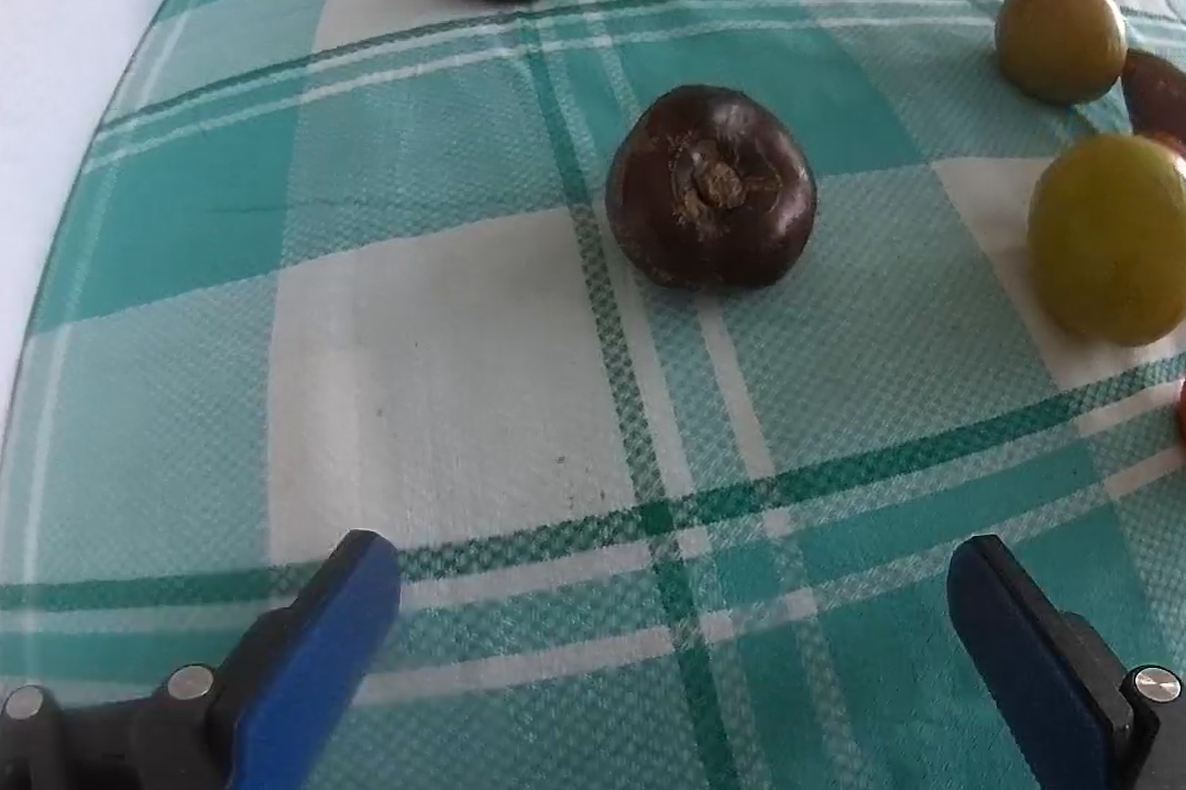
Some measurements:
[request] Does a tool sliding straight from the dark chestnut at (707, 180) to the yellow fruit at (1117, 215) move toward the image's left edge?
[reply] no
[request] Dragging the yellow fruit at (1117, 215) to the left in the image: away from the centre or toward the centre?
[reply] toward the centre
